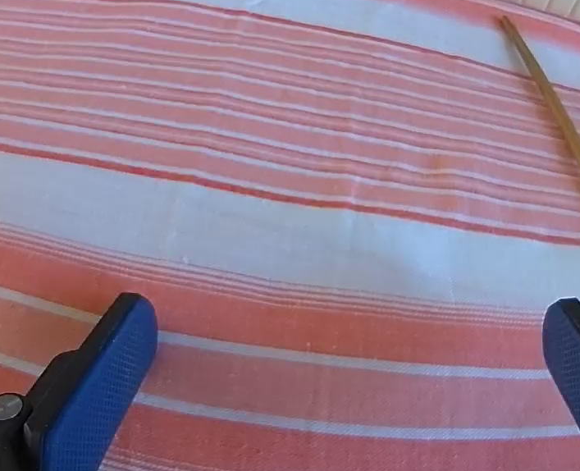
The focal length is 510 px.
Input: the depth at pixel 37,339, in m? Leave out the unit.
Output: 0.115
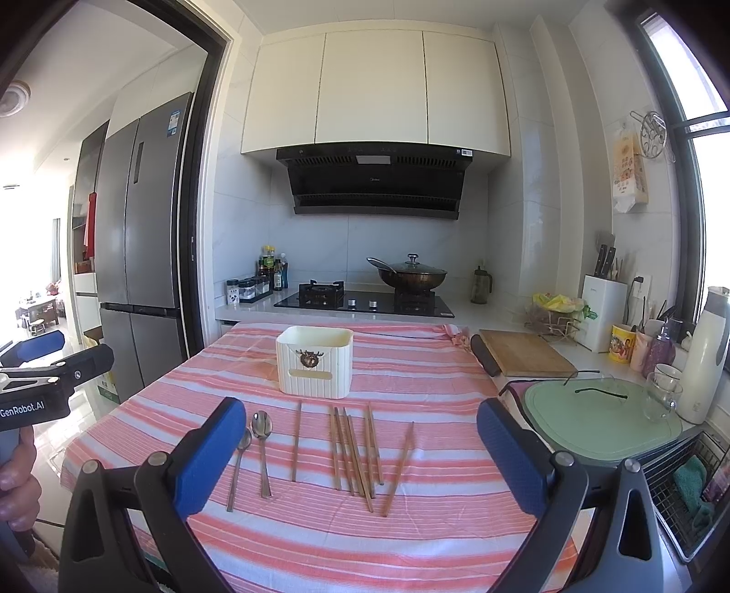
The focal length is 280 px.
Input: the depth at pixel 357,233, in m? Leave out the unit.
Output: 1.521
